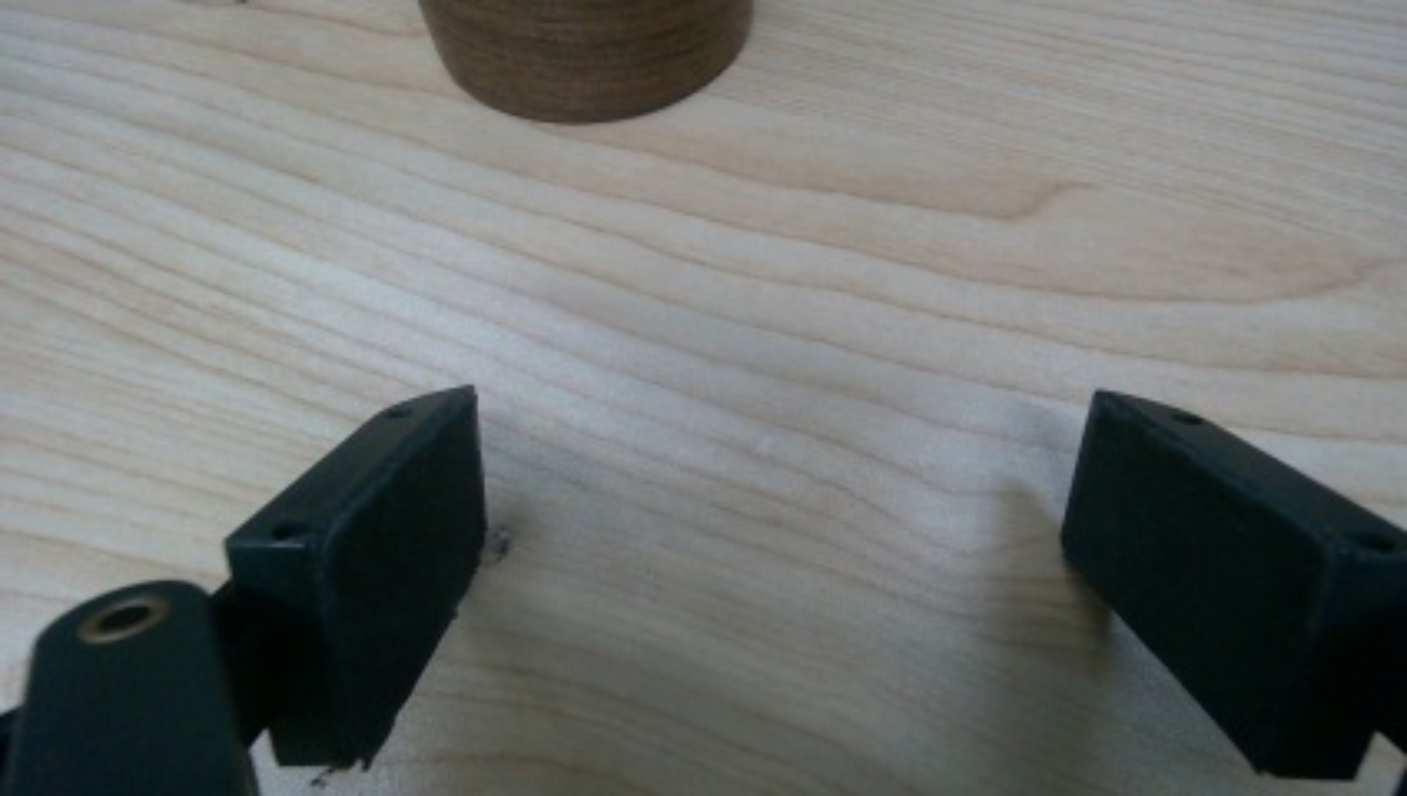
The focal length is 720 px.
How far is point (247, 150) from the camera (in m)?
0.14
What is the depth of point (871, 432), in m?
0.11
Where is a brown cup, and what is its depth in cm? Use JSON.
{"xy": [559, 58], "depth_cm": 12.6}
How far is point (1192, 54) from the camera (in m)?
0.15
